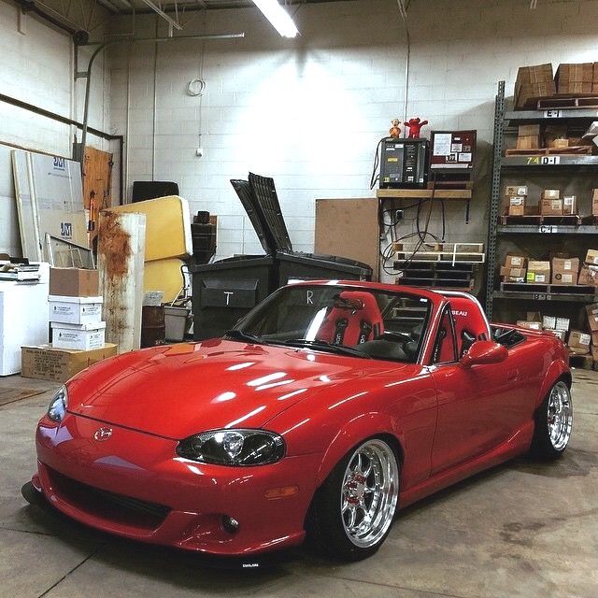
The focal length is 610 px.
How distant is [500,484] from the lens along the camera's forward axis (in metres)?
3.29

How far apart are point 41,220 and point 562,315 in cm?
719

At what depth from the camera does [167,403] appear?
2.20m

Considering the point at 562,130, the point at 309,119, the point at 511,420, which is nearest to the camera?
the point at 511,420

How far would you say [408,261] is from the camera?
7898mm

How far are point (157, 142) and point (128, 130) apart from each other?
593 millimetres

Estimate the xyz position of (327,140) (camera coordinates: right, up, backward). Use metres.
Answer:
(0.44, 2.42, -9.27)

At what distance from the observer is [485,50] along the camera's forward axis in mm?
8680

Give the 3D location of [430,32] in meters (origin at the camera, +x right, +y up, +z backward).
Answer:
(1.92, 3.90, -8.85)

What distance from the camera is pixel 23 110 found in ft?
27.4

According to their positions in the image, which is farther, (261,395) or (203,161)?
(203,161)

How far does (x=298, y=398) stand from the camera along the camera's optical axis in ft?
7.13

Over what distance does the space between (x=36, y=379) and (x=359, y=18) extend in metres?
6.95

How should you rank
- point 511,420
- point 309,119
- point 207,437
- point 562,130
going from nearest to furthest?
1. point 207,437
2. point 511,420
3. point 562,130
4. point 309,119

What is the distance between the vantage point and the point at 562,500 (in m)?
3.11

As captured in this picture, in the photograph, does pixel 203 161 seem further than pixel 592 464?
Yes

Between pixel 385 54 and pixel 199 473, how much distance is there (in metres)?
8.41

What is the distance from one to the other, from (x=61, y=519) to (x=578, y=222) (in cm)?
724

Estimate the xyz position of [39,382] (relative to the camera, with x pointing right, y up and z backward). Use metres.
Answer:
(-2.33, -0.75, -5.45)

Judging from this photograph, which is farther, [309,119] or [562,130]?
[309,119]

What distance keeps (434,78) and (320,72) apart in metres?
1.73

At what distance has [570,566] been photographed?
2371 mm

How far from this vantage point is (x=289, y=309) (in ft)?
10.9
